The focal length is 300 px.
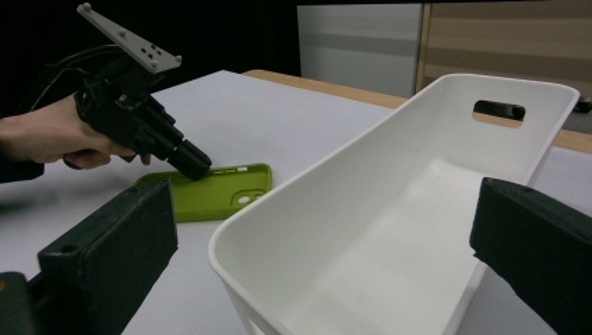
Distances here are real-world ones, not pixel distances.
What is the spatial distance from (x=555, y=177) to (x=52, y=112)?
49.0 centimetres

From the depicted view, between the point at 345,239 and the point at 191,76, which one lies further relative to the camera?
the point at 191,76

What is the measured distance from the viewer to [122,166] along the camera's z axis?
39.1cm

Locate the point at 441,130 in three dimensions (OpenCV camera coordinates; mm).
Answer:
(146, -36, 301)

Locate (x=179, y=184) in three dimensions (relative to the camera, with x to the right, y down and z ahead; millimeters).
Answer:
(-129, 20, 337)

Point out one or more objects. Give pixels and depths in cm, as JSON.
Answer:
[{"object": "white bin", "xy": [335, 158], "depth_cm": 18.5}, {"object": "case", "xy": [210, 191], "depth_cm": 31.9}]

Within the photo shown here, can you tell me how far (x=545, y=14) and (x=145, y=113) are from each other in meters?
1.374

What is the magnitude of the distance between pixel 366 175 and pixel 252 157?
191 mm

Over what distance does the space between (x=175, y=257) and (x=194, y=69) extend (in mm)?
1152

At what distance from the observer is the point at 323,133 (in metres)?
0.411

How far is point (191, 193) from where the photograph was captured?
1.051 ft

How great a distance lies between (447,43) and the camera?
1328 millimetres

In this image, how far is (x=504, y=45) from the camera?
46.86 inches

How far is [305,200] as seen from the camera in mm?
176

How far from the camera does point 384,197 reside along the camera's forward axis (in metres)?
0.256

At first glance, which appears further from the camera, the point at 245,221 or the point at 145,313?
the point at 145,313

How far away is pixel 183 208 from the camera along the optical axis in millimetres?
301

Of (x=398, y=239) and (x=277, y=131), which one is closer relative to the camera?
(x=398, y=239)
